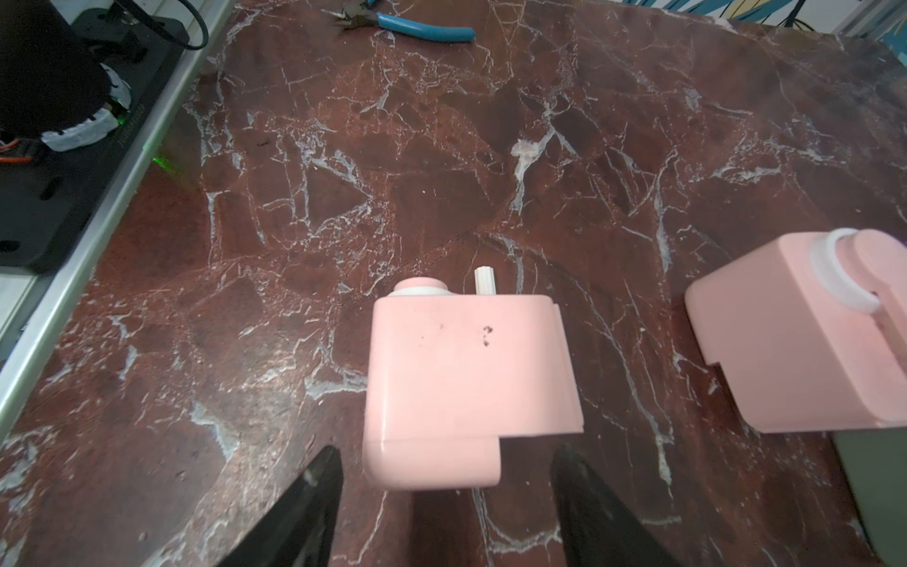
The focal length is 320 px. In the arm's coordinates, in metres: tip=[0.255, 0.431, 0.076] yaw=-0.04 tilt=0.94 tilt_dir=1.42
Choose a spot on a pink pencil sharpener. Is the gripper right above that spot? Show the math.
Pink pencil sharpener: at (467, 363)
Spot straight below the gripper: (443, 460)
Gap right in the picture ≈ 0.008 m
Gap up in the picture ≈ 0.028 m
Picture right, in the arm's axes = (cos(yaw), sin(yaw)) = (cos(-0.04), sin(-0.04)) = (0.999, -0.040)
Picture up, in the arm's axes = (-sin(yaw), cos(yaw)) = (0.040, 0.999)
Move = gap right * picture right + gap up * picture up = 0.008 * (0.999, -0.040) + 0.028 * (0.040, 0.999) = (0.009, 0.028) m
New position = tip + move = (0.255, 0.431) + (0.009, 0.028) = (0.264, 0.459) m
Distance to move = sqrt(0.009^2 + 0.028^2) = 0.029 m
Lined up (within 0.02 m)? 0.029 >= 0.02, so no
